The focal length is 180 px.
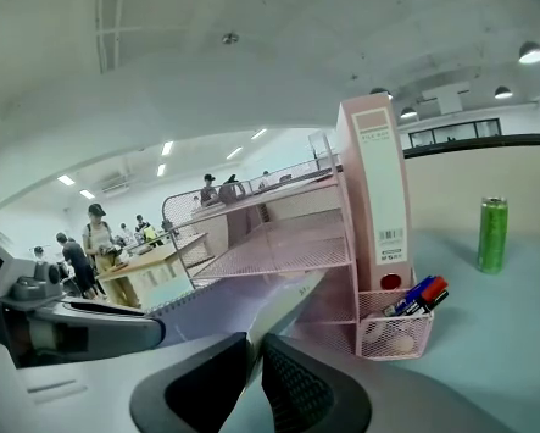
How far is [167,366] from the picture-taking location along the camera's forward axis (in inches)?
1.97

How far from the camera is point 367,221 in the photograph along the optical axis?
0.723 ft

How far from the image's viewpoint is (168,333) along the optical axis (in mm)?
126

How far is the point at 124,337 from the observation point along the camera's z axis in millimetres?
92

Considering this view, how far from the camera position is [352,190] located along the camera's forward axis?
26.1 cm

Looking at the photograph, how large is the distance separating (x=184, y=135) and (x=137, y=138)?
2.206 ft

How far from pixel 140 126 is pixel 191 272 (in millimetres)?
2799

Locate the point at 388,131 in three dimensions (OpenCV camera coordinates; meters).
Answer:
(0.137, -0.102, 0.190)

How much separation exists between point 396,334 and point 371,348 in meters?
0.041

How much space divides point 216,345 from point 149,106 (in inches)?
121.32

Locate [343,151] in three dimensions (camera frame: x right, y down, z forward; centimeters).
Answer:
(11.0, -9.9, 26.8)

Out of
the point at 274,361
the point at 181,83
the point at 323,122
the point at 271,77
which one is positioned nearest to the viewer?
the point at 274,361

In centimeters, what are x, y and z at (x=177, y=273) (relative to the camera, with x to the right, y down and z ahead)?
(-77.5, 46.4, 136.3)

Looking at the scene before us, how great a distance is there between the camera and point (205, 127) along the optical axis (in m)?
2.659

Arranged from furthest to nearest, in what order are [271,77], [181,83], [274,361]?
[271,77]
[181,83]
[274,361]

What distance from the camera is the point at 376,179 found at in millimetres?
206

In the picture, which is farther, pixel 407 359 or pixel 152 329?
pixel 407 359

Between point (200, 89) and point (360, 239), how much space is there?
3241 millimetres

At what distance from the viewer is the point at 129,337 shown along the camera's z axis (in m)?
0.094

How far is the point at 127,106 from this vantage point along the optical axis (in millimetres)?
1945

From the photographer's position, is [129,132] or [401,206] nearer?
[401,206]

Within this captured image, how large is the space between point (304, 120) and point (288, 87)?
0.768 metres

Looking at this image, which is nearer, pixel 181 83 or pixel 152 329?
pixel 152 329
